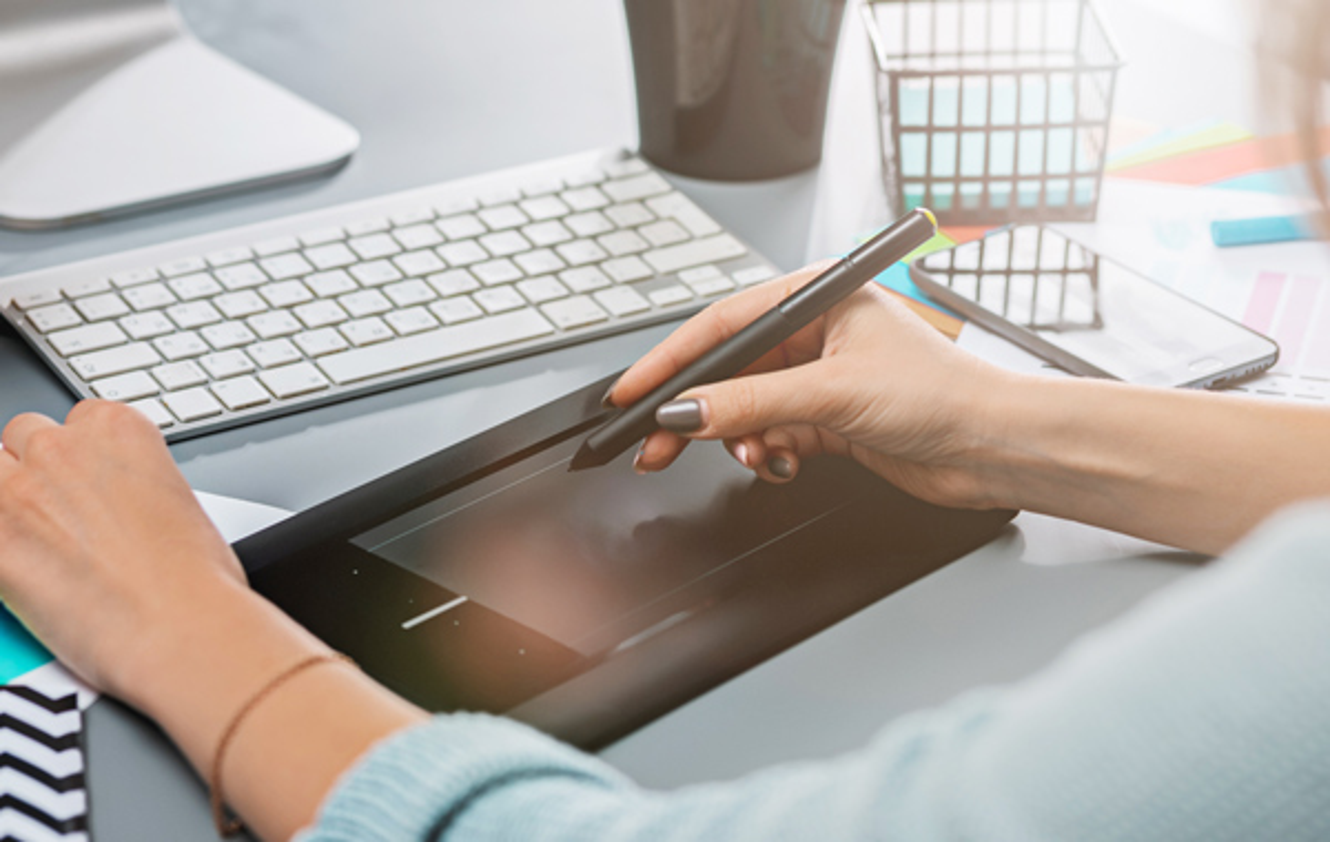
<question>Which is largest, the smartphone or the keyboard key at (435,346)? Use a full sentence.</question>
<answer>The larger object between the smartphone and the keyboard key at (435,346) turns out to be the smartphone.</answer>
<question>Which is farther out, the graphics tablet or the smartphone? Use a full sentence.</question>
<answer>As for the graphics tablet and the smartphone, the farther away is the smartphone.</answer>
<question>Tell me the actual length of the graphics tablet. Tell me briefly.</question>
<answer>Along its longest axis, the graphics tablet measures 9.1 inches.</answer>
<question>How wide do my fingers need to spread to hold the stylus pen? Tell me briefly.</question>
<answer>The width of the stylus pen is 0.4 inches.</answer>
<question>Okay, and how long is the stylus pen? Use a full sentence.</question>
<answer>The span of the stylus pen along its longest direction is 5.8 inches.</answer>
